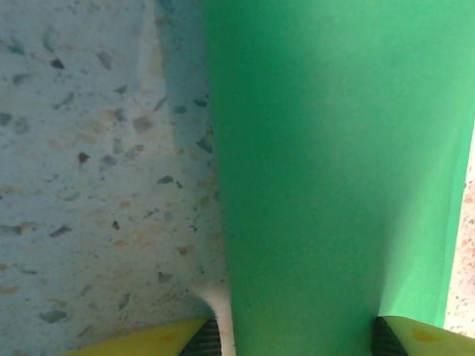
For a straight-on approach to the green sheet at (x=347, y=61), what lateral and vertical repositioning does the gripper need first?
0.011m to the right and 0.062m up.

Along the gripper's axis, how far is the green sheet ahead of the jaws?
0.013m.

